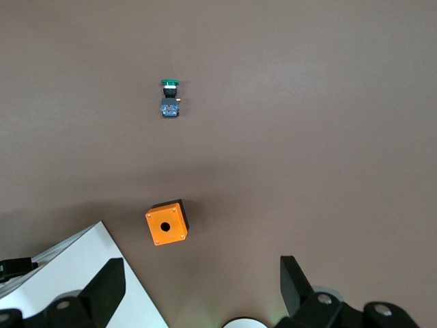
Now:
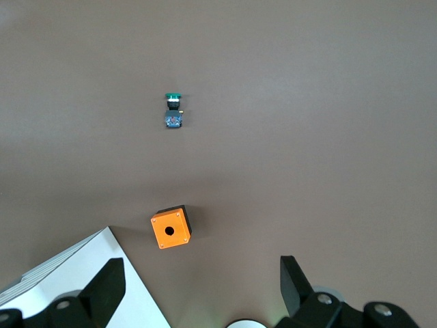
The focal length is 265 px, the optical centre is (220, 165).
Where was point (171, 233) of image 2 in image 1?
[167, 229]
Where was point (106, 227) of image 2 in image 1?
[99, 222]
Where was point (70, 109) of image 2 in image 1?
[59, 96]
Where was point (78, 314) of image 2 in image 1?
on the gripper
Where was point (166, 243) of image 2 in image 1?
[161, 240]
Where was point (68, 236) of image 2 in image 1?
[59, 230]
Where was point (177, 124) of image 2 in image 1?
[174, 113]
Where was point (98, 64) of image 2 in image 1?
[89, 47]
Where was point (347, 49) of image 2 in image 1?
[358, 33]
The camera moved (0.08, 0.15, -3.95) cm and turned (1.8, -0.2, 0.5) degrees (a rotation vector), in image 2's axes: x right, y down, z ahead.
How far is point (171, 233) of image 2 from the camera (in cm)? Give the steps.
In image 1: (167, 229)
Lens distortion: small
With the camera's turn undone = (167, 229) rotated by (-1.8, 0.2, -0.5) degrees = (168, 238)
Shift in y = 238 - 233 = 5 px, too small to triangulate
Estimated depth ≈ 63.3 cm
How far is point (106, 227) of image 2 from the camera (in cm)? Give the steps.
In image 1: (99, 222)
Lens distortion: small
With the camera's turn undone = (99, 222) rotated by (-1.8, 0.2, -0.5) degrees = (100, 232)
Shift in x = 100 - 106 = -6 px, too small to triangulate
Estimated depth ≈ 68.7 cm
